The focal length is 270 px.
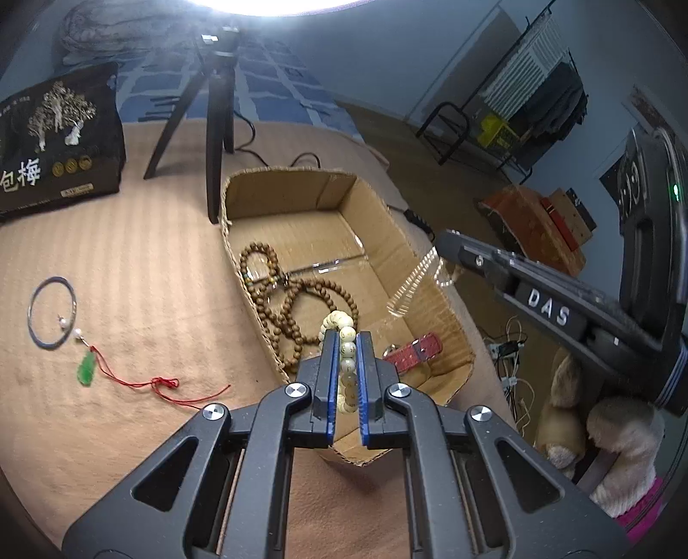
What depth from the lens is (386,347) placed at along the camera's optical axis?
0.259 meters

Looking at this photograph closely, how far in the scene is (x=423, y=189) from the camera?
1256 millimetres

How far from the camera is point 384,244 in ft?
0.985

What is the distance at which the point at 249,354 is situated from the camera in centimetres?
20.5

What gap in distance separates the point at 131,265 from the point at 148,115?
0.327 metres

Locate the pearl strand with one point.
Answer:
[412,283]

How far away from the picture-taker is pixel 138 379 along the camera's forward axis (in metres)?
0.148

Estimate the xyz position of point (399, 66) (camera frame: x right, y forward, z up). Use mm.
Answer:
(361, 1359, 1370)

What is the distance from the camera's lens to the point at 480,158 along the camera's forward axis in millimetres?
2209

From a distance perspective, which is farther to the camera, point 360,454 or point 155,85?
point 155,85

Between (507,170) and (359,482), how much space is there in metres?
3.274

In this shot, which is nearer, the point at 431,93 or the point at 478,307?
the point at 478,307

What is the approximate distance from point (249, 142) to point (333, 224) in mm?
188

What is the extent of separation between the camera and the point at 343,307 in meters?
0.267

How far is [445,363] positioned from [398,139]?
157.1 centimetres

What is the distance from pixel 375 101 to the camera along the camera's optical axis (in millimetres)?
1586

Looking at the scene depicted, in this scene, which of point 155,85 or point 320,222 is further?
point 155,85

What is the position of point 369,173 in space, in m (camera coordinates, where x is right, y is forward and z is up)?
(0.042, 0.447, 0.174)
